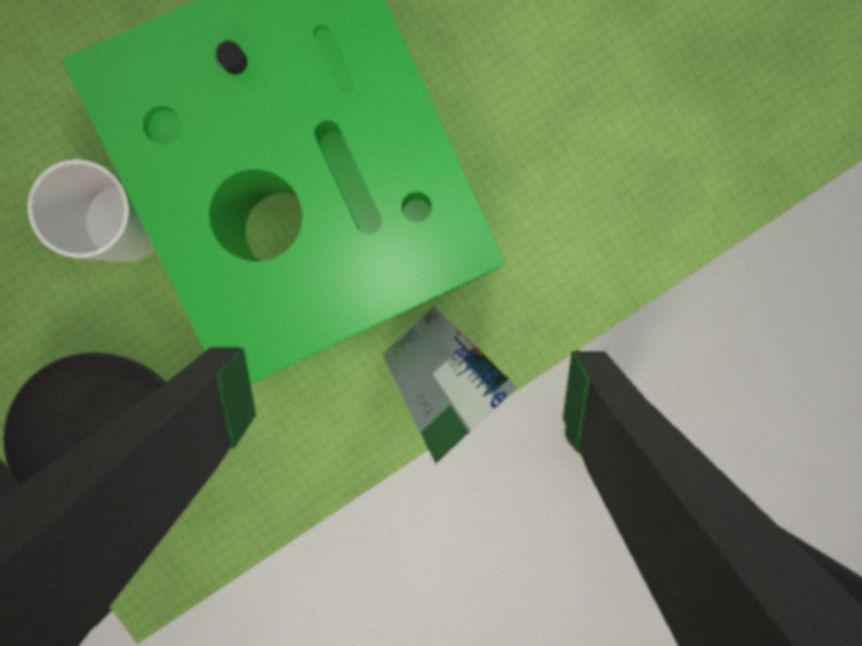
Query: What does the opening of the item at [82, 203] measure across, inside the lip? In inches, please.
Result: 2.1 inches.
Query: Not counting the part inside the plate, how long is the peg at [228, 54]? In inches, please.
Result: 0.3 inches.
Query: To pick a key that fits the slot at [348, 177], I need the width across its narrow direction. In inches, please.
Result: 0.6 inches.
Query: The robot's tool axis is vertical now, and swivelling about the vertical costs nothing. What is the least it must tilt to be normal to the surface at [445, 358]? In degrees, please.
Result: 68°.
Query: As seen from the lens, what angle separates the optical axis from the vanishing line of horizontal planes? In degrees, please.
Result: 88°.
